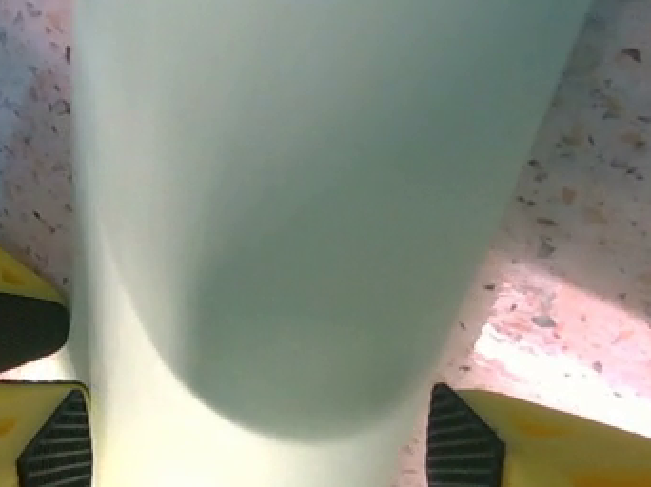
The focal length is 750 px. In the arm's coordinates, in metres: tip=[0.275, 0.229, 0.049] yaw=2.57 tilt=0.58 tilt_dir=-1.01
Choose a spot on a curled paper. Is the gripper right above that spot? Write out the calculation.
Curled paper: at (341, 27)
Going straight down, the gripper lands at: (346, 340)
Error right in the image ≈ 0.000 m
Error up in the image ≈ 0.048 m
Image right, in the arm's axes = (cos(yaw), sin(yaw)) = (cos(2.57), sin(2.57)) = (-0.841, 0.541)
Image up, in the arm's axes = (-sin(yaw), cos(yaw)) = (-0.541, -0.841)
Move = error right * image right + error up * image up = 0.000 * (-0.841, 0.541) + 0.048 * (-0.541, -0.841) = (-0.026, -0.040) m
Target = tip + move = (0.275, 0.229) + (-0.026, -0.040) = (0.249, 0.189) m
Distance to move = sqrt((-0.026)^2 + (-0.040)^2) = 0.048 m
Lined up (within 0.02 m)? 0.048 >= 0.02, so no
